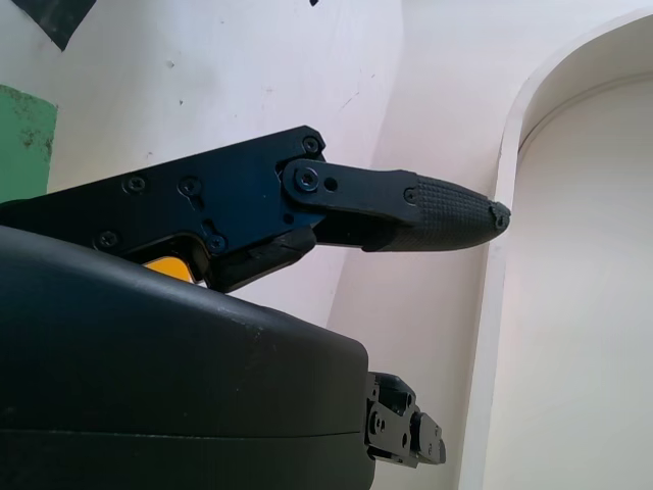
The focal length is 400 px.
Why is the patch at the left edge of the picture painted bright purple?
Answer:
It's green, not purple.
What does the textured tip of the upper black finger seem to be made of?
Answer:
It looks like black rubber or a rubbery plastic.
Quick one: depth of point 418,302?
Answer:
82.0 cm
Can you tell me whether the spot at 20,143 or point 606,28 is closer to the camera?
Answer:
the spot at 20,143
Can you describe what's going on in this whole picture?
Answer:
Dark mechanical fingers with screws and joints reach in from the left, above and beside a smooth black housing. Behind them are pale, plain surfaces, with a curved, raised white edge on the right. Bits of green and black show at the upper left, and a small orange-yellow patch peeks out between the dark parts.
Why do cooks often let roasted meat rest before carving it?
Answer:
Resting helps the meat hold on to its juices, so less runs out when it's cut.
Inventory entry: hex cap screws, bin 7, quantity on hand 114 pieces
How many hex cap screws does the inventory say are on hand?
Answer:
The inventory lists 114 pieces on hand.
